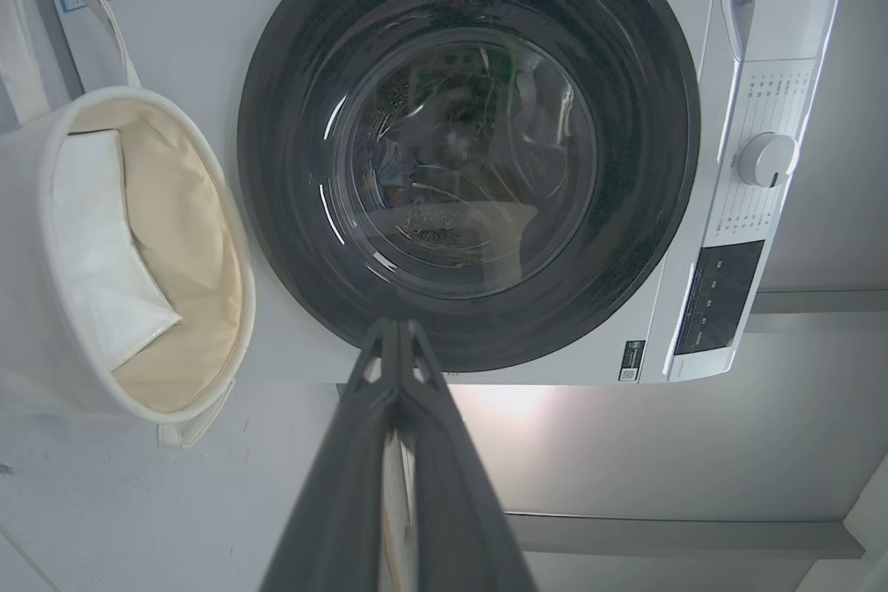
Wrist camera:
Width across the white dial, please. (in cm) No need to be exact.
Best guess: 5 centimetres.
